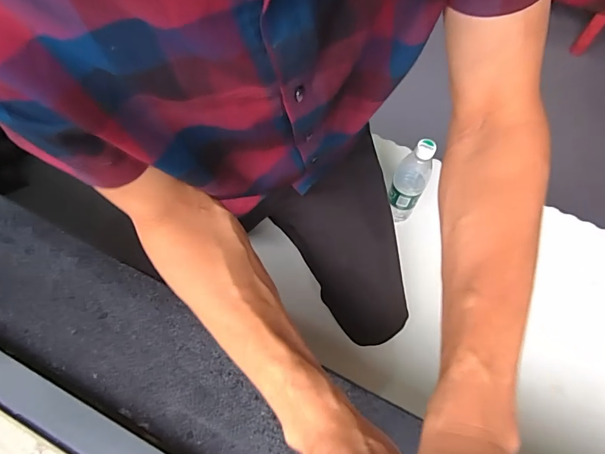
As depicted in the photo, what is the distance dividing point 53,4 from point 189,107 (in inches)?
3.84

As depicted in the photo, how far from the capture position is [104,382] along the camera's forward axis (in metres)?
0.423

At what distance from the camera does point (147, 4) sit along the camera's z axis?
0.210 m

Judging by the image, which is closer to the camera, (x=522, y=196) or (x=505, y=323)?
(x=505, y=323)

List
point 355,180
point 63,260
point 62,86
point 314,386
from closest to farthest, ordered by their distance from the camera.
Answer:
point 62,86, point 314,386, point 63,260, point 355,180

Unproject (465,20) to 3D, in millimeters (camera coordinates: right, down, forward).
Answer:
(113, -143, 274)

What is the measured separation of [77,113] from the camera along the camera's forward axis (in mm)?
249

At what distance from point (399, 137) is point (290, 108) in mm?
728

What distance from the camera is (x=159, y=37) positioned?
0.233 metres

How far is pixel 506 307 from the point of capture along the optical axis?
265mm

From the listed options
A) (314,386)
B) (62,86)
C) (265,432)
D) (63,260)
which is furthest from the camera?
(63,260)

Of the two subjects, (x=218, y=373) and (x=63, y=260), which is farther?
(x=63, y=260)

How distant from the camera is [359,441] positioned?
0.259 m

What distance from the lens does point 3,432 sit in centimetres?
42.9

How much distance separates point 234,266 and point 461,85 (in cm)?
23.9

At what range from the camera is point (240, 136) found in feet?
1.141

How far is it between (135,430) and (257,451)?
0.127 meters

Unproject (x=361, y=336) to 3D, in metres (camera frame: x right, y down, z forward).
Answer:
(0.102, 0.188, 0.682)

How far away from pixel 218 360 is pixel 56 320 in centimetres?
19.3

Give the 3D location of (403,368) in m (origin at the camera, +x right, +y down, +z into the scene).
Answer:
(0.193, 0.271, 0.759)

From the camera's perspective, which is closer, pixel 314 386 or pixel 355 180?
pixel 314 386

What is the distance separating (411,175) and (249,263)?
0.524 metres

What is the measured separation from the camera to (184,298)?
35.5 cm
